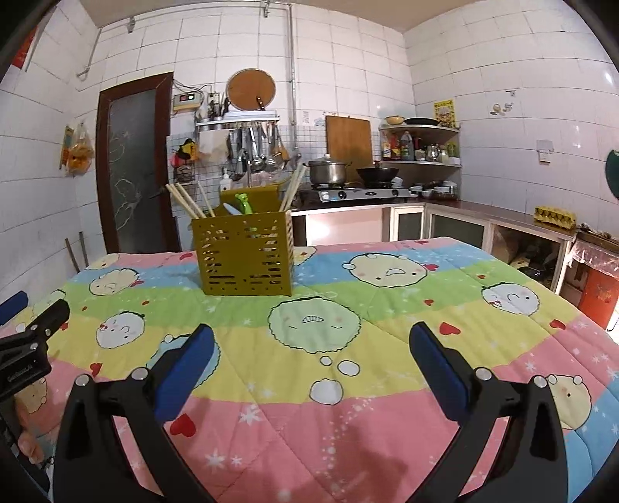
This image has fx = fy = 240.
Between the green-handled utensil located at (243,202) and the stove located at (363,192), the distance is 1.2 metres.
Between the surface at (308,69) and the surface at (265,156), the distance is 0.9 metres.
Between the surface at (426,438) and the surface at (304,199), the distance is 1.5 metres.
